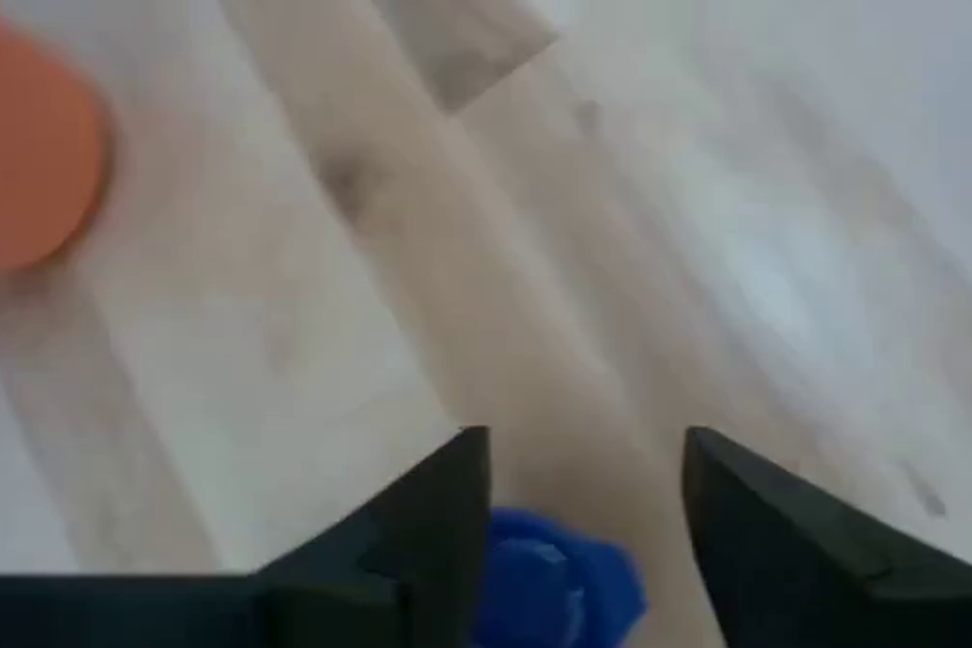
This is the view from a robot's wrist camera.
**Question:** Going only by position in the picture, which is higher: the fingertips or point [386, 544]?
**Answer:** The fingertips are higher in the picture.

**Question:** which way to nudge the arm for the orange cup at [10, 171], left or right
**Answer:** Left, no doubt.

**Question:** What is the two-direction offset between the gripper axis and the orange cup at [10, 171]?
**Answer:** Shift 0.162 m to the left and 0.042 m up.

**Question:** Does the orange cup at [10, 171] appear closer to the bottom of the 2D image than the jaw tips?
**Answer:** No.

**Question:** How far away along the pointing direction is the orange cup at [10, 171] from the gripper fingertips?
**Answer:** 0.089 m along the approach axis.

